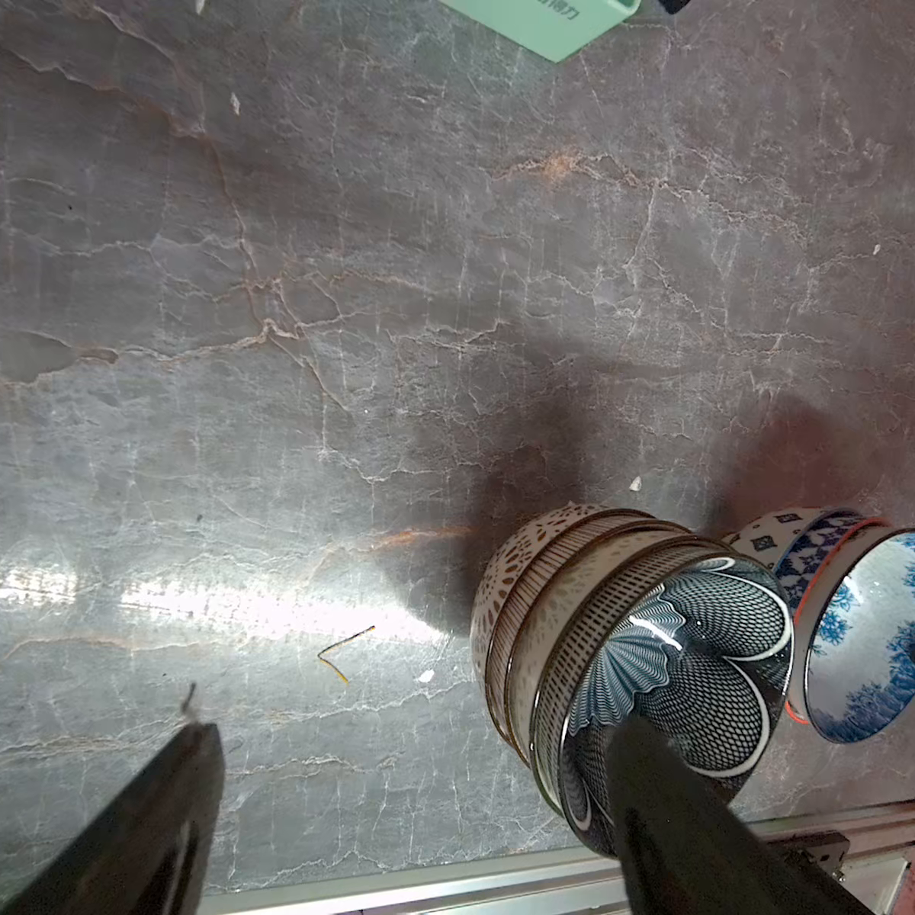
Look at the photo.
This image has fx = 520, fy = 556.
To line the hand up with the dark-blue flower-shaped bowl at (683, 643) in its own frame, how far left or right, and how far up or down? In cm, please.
12 cm right and 9 cm down
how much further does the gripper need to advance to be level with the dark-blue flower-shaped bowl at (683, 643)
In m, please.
approximately 0.11 m
